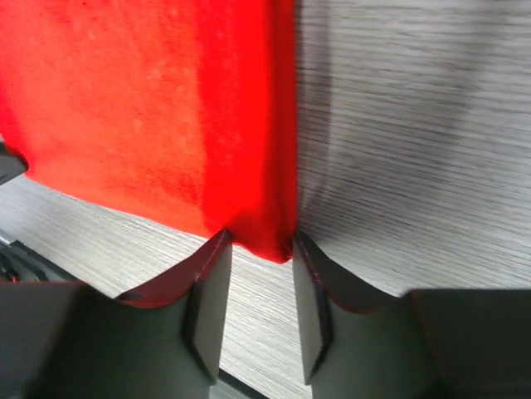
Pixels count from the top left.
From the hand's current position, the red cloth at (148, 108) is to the left.
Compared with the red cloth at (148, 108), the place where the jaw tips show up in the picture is lower.
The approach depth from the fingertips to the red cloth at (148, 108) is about 1.7 in.
